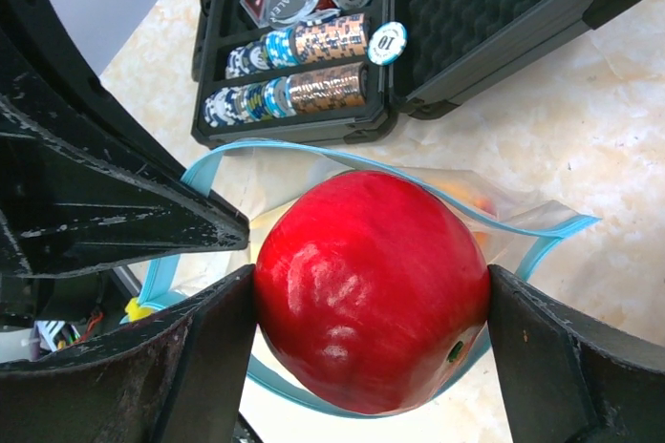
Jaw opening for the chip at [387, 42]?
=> Approximately 4.0 cm.
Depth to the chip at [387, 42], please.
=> Roughly 36.1 cm from the viewpoint.
